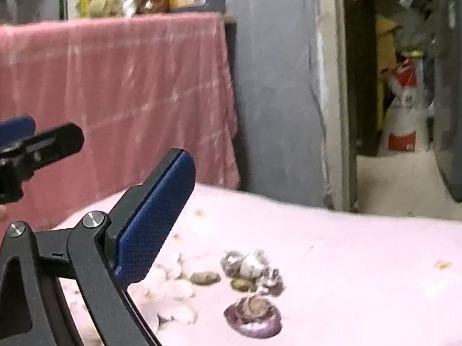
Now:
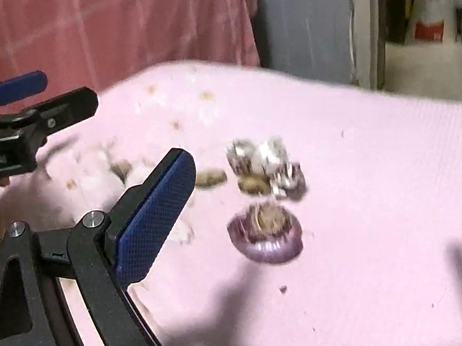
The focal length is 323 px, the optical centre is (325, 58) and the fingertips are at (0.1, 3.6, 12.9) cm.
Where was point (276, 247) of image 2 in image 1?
[262, 326]
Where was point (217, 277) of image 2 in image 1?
[215, 345]
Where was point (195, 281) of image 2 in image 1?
out of view
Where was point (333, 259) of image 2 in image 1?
[308, 334]
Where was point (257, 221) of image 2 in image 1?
[248, 307]
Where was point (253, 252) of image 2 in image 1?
[244, 329]
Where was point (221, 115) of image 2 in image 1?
[212, 230]
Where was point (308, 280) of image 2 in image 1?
out of view
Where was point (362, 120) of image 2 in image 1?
[330, 235]
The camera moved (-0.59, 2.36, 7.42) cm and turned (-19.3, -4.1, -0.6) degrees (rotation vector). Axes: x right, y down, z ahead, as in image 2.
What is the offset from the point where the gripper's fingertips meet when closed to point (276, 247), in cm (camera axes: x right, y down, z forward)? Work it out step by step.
Match in image 1: (262, 326)
Lens distortion: too large to triangulate
Estimated depth: about 15.3 cm
Right of the camera: about -2.7 cm
Down from the camera: about 10.3 cm
Offset = (right, down, depth) - fingertips = (-2.7, 10.3, 15.3) - (0.1, 3.6, 12.9) = (-2.8, 6.7, 2.4) cm
Between the fingers? no
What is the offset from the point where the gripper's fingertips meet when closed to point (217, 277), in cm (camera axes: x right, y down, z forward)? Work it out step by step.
Match in image 1: (215, 345)
Lens distortion: too large to triangulate
Estimated depth: about 13.4 cm
Right of the camera: about -5.7 cm
Down from the camera: about 11.6 cm
Offset = (right, down, depth) - fingertips = (-5.7, 11.6, 13.4) - (0.1, 3.6, 12.9) = (-5.8, 8.0, 0.5) cm
Between the fingers? no
